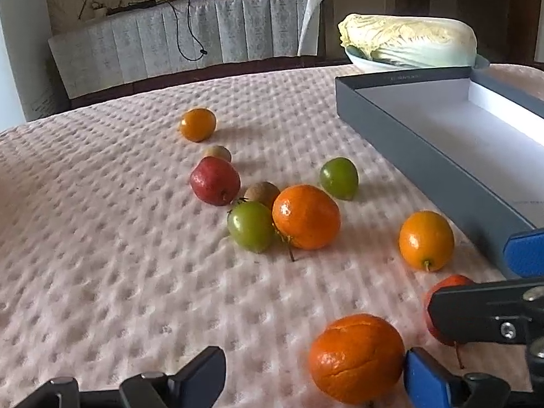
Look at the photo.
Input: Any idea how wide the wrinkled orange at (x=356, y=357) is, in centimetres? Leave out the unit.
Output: 3.6
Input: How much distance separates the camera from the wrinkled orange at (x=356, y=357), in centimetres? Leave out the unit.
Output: 14.6
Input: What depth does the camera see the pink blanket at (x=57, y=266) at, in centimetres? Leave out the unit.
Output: 24.4
